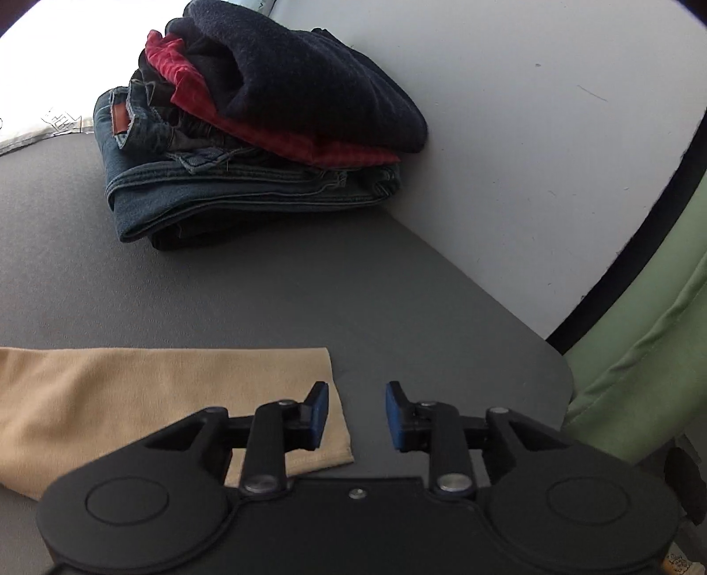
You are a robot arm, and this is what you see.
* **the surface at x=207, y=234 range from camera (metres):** 0.290
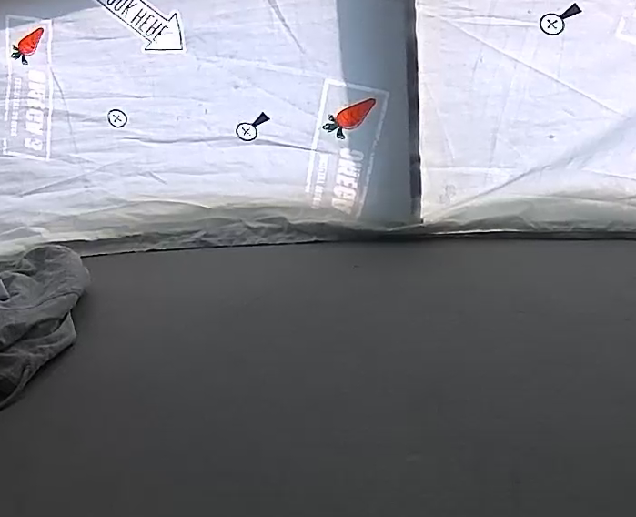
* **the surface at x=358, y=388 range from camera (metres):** 0.612
